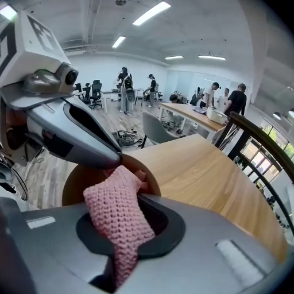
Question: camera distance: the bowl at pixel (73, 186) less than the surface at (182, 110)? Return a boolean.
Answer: True

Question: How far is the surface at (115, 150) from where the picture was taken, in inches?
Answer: Roughly 4.0in.

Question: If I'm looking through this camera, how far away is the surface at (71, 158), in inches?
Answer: Estimated at 2.4in.

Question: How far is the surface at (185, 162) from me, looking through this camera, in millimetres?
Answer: About 387mm from the camera.

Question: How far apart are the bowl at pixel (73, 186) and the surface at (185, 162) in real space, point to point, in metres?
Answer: Straight line: 0.410m.

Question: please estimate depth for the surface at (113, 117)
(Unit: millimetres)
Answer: 2720mm, roughly.

